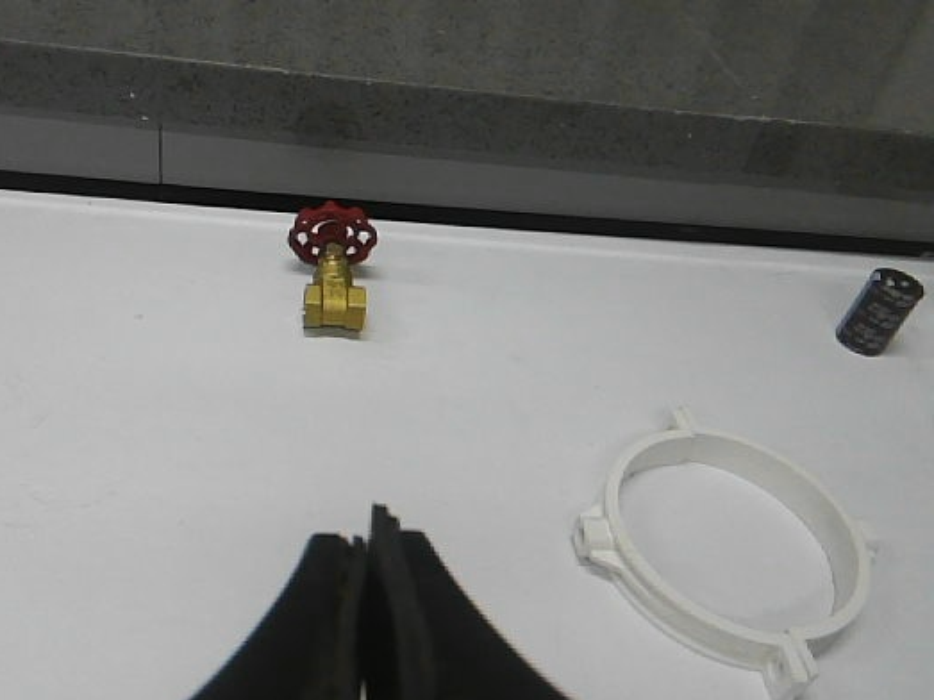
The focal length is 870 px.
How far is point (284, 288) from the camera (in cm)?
51.9
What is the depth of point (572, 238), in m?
0.598
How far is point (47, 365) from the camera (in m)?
0.448
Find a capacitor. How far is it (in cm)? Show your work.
Position in the image: (892, 293)
Opposite edges: (855, 350), (904, 274)
Size in pixels = sqrt((904 - 855)**2 + (350 - 274)**2) = 90 px
Real size ~ 5.1 cm
Depth = focal length * real size / size in pixels = 870 * 5.1 / 90 = 49.3 cm
